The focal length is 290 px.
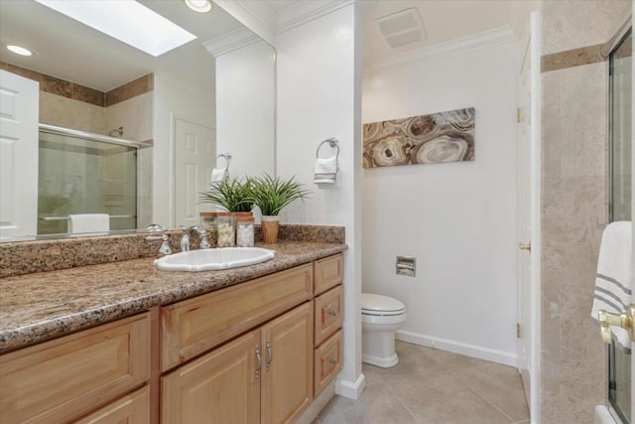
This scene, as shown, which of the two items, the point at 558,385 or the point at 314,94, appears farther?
the point at 314,94

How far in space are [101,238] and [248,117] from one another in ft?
3.65

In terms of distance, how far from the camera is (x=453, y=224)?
2.23 m

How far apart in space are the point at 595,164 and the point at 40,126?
86.0 inches

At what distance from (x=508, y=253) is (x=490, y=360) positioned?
775mm

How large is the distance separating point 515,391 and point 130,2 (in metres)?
2.89

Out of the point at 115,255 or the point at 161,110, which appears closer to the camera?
the point at 115,255

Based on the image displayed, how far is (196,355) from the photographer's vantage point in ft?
2.74

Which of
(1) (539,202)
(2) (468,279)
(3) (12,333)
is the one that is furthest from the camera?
(2) (468,279)

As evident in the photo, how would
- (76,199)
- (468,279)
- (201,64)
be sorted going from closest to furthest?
(76,199) < (201,64) < (468,279)

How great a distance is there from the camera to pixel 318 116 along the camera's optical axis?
1801 millimetres

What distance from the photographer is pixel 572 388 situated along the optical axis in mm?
1280

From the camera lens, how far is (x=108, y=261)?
1125 mm

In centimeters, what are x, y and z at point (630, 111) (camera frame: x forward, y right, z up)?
(113, 121, 39)

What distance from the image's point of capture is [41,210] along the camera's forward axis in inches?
40.4

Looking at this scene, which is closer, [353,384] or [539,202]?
[539,202]

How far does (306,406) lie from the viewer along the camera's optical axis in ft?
4.40

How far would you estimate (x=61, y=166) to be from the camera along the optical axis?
1076mm

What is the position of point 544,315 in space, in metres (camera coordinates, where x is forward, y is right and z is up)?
(1.33, 1.03, -0.47)

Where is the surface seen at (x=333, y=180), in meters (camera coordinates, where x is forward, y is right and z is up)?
(1.65, 0.09, 0.18)

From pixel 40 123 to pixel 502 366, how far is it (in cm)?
282

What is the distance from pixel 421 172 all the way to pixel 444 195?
26cm

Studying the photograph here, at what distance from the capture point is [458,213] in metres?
2.22
